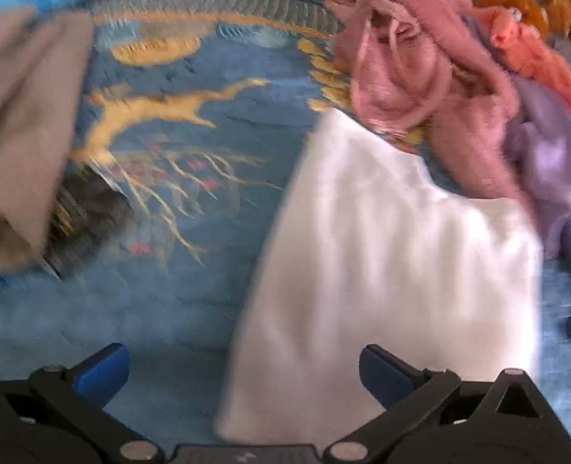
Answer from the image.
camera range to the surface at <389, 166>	0.255m
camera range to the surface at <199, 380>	0.176m
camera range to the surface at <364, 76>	0.331m
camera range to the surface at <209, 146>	0.265m
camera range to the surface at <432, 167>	0.322m
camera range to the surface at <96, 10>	0.376m
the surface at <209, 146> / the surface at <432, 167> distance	0.207m
